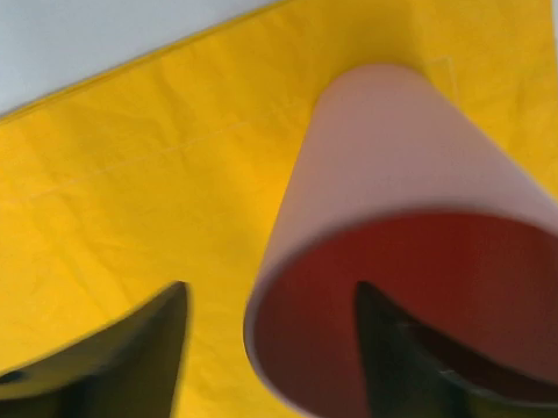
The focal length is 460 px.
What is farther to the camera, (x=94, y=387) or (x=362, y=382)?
(x=362, y=382)

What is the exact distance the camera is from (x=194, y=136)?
0.226 meters

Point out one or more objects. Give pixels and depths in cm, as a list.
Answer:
- probably light cup (410, 175): 10.2 cm

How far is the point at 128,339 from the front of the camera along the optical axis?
93 millimetres

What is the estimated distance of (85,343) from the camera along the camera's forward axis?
9.3 cm

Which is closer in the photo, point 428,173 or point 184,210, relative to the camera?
point 428,173

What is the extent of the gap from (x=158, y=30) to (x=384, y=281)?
0.474ft

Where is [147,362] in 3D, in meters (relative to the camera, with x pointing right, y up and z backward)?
(-0.029, -0.033, -0.098)

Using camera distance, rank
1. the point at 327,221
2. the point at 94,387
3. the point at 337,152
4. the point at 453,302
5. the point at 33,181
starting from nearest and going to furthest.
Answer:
the point at 94,387 < the point at 327,221 < the point at 337,152 < the point at 453,302 < the point at 33,181

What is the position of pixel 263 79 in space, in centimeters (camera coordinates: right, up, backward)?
(-0.7, 5.8, -20.8)

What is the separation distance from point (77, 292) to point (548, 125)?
11.01 inches

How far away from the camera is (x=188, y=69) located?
0.686 ft

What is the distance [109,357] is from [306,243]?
44 millimetres

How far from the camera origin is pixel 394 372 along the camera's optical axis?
9.8 cm

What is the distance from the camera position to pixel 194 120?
222 mm

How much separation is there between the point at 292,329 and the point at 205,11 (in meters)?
0.139

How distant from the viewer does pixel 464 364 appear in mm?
81

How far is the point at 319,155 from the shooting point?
0.139 m
